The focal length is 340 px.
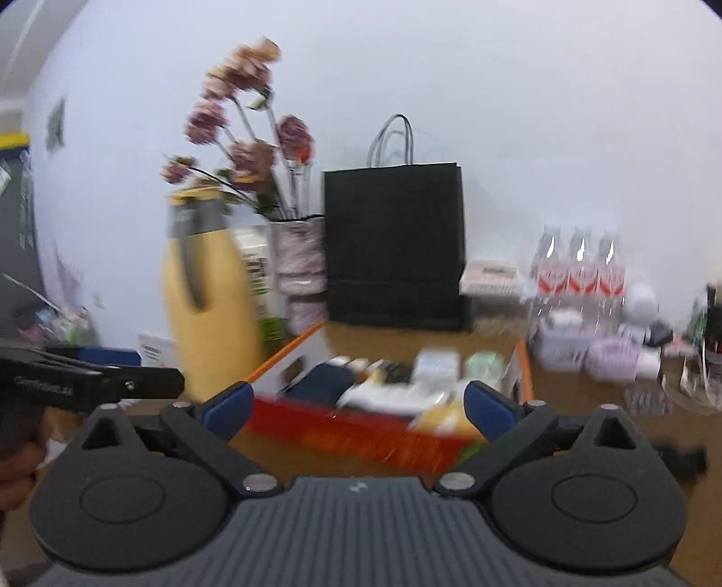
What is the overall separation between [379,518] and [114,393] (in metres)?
0.17

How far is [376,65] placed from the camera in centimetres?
55.6

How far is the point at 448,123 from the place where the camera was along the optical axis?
21.70 inches

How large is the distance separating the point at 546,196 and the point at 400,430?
490 mm

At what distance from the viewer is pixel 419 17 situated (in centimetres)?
48.7

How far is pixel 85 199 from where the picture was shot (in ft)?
3.61

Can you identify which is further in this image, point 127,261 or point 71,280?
point 71,280

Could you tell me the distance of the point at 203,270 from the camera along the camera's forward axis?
1.320ft

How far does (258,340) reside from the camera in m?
0.50

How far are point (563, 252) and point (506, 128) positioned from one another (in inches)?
9.75

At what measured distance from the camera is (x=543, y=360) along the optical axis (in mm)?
497

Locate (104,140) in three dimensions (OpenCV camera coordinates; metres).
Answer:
(-1.045, -0.659, 0.948)

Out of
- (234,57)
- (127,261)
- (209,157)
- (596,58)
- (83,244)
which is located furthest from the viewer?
(83,244)

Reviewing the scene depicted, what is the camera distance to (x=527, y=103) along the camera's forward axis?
0.48 m

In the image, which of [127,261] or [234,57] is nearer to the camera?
[234,57]

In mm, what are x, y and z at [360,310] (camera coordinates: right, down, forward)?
(-2, 14, 621)

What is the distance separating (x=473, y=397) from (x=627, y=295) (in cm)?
57.1

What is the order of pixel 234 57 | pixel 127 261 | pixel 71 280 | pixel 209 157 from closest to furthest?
1. pixel 234 57
2. pixel 209 157
3. pixel 127 261
4. pixel 71 280

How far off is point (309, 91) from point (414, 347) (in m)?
0.57

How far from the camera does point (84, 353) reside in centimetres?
17.6

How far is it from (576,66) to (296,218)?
625 millimetres

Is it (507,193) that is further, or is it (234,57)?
(507,193)

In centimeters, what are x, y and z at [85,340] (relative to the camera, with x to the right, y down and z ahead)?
(-144.2, 19.5, 131.3)
